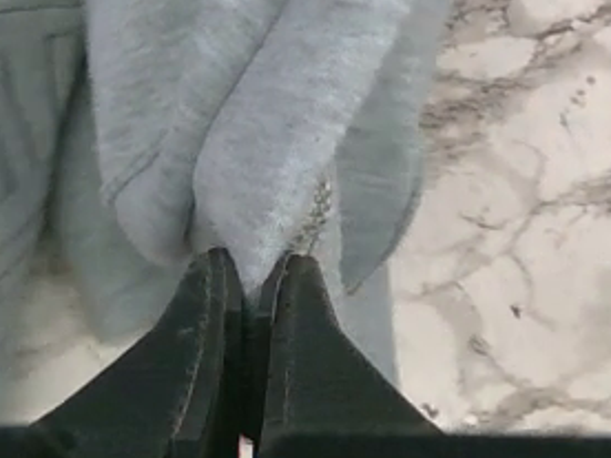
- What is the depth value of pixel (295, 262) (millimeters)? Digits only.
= 135
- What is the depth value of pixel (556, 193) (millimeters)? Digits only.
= 527
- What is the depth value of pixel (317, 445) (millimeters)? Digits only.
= 37
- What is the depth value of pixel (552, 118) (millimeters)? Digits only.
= 531
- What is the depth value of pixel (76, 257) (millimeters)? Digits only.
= 402
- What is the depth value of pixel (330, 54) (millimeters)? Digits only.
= 139
